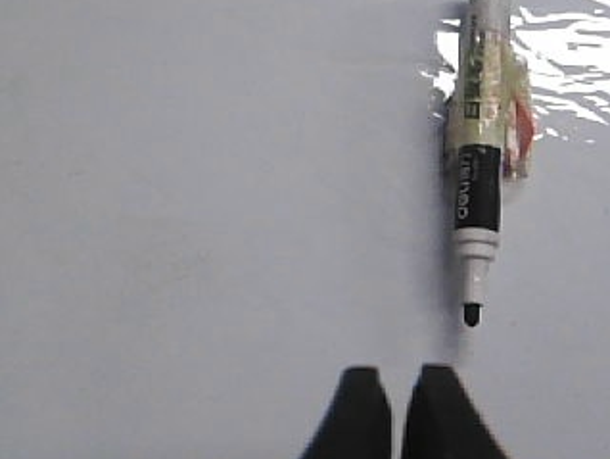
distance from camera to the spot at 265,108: 33.3 centimetres
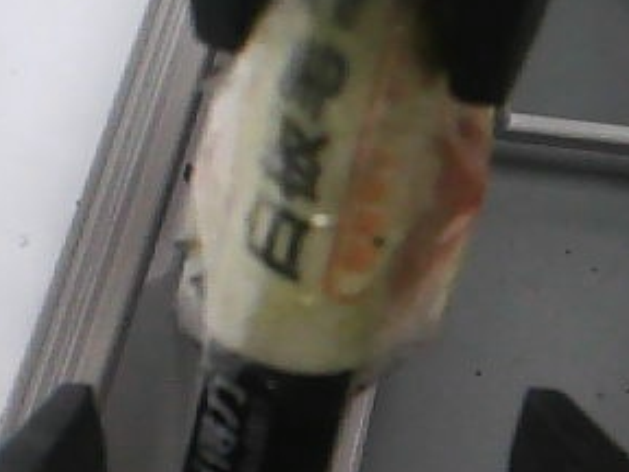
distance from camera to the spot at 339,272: 9.5 centimetres
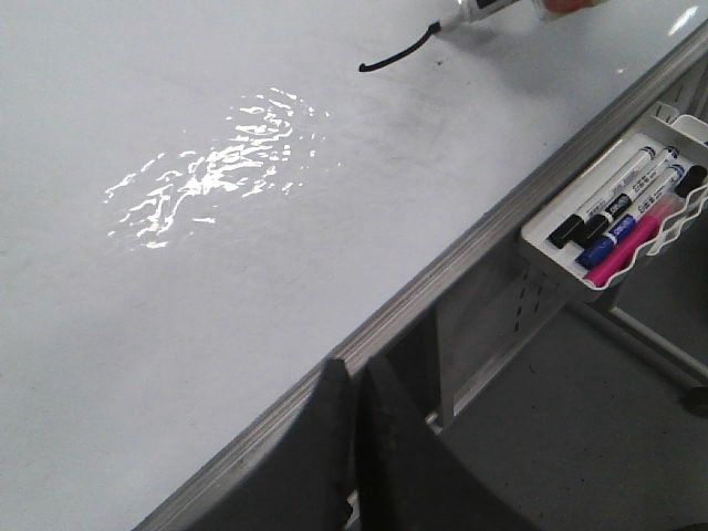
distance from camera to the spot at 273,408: 27.1 centimetres
